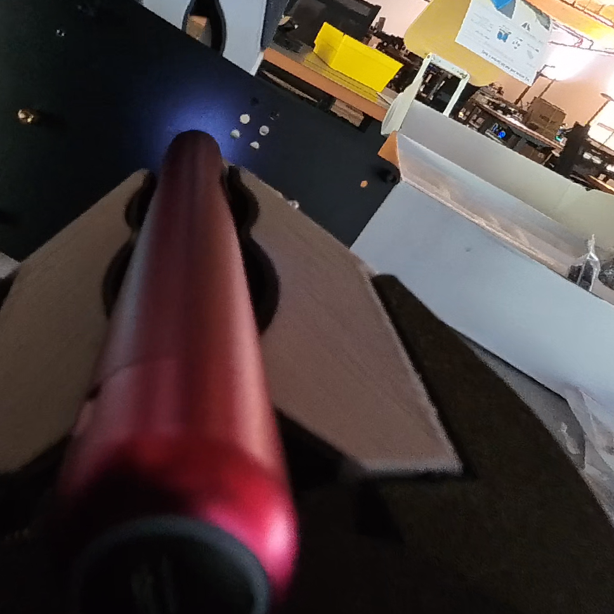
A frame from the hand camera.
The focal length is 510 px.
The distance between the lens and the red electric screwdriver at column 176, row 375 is 0.055 meters.
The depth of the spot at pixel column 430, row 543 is 0.065 meters.
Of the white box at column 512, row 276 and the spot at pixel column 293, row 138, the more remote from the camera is the white box at column 512, row 276.
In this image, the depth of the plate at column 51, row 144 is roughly 0.202 meters.
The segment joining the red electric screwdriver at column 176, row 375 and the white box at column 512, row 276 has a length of 0.435 meters.
